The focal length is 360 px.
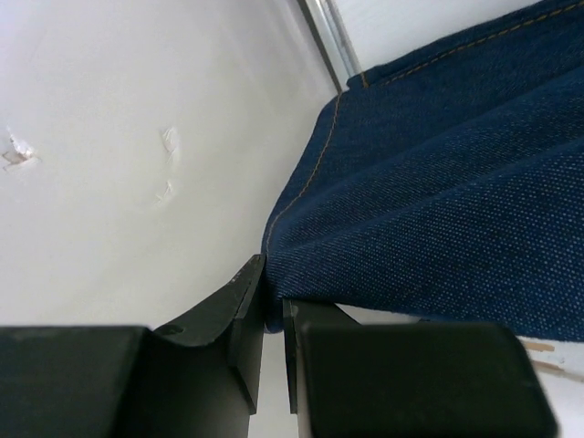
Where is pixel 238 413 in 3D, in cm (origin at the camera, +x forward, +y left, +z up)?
(6.8, 0.9, -3.7)

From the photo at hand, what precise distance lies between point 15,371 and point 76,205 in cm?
15.3

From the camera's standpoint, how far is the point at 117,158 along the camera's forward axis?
17.8cm

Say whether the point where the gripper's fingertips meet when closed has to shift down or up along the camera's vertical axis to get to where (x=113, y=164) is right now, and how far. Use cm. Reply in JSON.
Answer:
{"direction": "up", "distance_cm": 4.6}

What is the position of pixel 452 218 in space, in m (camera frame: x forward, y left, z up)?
(0.094, -0.044, 0.001)

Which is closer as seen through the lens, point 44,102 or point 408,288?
point 408,288

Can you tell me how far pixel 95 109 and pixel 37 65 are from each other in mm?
28

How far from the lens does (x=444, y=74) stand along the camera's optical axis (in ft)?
0.550

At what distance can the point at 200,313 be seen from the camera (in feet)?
0.282

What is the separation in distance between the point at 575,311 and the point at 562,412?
0.781 ft

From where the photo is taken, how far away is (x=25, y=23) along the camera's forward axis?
155 millimetres

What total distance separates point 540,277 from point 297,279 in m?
0.061

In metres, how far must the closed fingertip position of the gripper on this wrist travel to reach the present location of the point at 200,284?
0.074

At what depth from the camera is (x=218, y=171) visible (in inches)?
8.60

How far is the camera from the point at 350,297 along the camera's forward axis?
0.098m

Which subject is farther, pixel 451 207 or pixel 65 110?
pixel 65 110

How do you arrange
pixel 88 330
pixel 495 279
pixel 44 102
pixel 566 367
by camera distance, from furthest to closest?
pixel 566 367 → pixel 44 102 → pixel 495 279 → pixel 88 330

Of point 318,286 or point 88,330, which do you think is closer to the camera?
point 88,330

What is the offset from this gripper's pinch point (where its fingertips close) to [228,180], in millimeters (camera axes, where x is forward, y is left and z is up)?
(74, 31, 44)

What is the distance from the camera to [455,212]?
9.4 centimetres

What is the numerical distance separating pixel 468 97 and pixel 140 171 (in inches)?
6.25

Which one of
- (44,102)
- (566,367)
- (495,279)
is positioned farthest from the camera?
(566,367)

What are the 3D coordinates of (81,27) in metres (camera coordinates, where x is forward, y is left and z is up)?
(0.170, 0.098, 0.095)

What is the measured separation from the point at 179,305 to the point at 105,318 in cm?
3.8

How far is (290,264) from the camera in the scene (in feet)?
0.359

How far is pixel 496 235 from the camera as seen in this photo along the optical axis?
88mm

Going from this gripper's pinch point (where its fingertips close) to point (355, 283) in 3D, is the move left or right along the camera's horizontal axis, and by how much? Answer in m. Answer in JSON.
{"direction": "right", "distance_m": 0.024}
